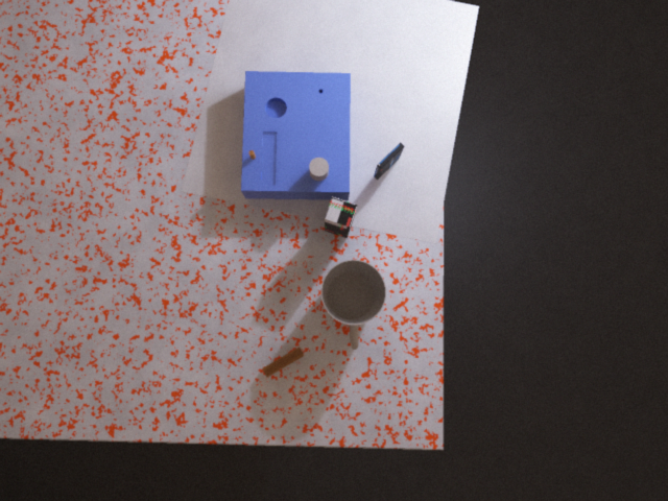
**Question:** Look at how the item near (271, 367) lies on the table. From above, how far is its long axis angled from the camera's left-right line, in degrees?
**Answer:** 30

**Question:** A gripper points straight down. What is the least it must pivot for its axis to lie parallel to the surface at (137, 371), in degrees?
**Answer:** 90

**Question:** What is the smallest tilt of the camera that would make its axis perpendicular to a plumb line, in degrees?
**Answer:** 82

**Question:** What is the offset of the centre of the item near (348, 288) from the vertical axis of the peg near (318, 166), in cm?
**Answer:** 18.8

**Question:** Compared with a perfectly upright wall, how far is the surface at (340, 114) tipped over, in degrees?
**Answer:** 90

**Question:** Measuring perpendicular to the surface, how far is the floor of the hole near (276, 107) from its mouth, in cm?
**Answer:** 1.2

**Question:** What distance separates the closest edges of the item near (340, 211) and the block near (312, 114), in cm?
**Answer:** 1.7

